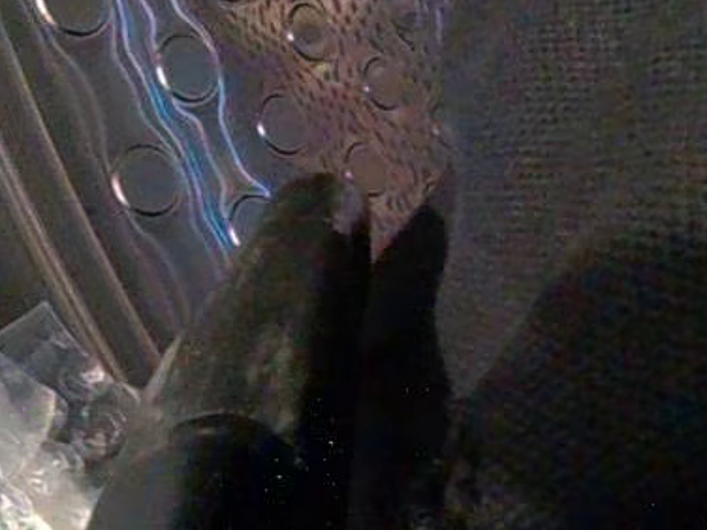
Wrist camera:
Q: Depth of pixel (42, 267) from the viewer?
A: 195 millimeters
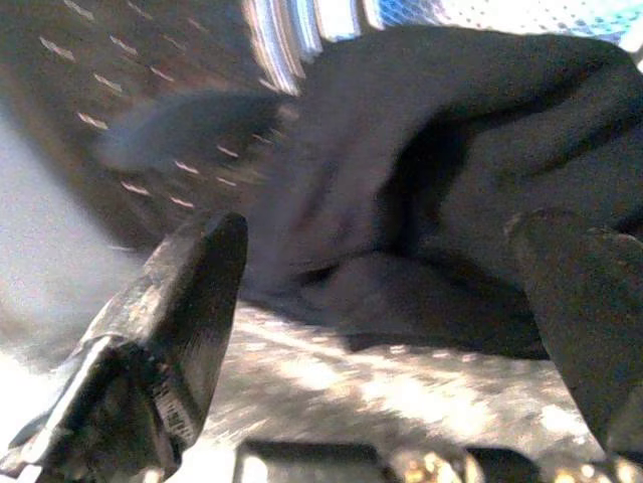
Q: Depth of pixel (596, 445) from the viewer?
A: 65 millimeters
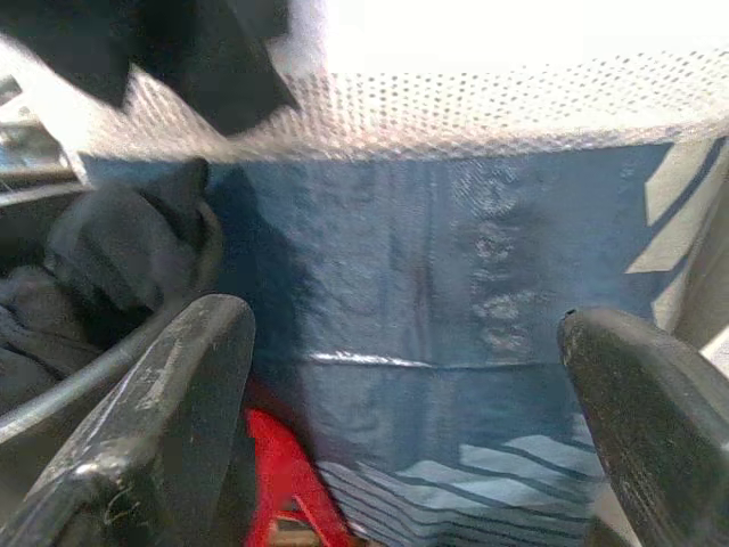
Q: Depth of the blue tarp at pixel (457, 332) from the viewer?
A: 412 millimeters
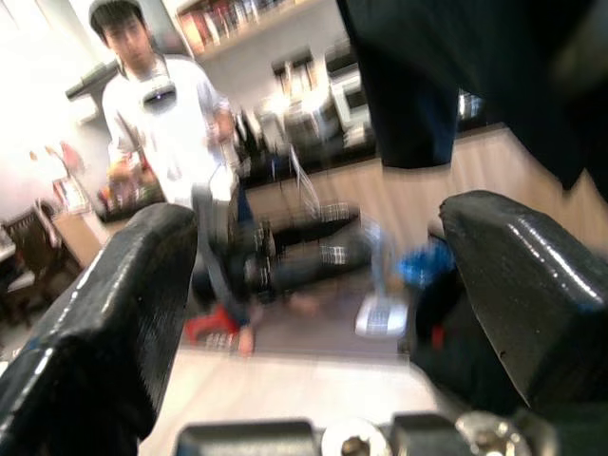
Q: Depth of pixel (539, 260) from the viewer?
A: 65 millimeters
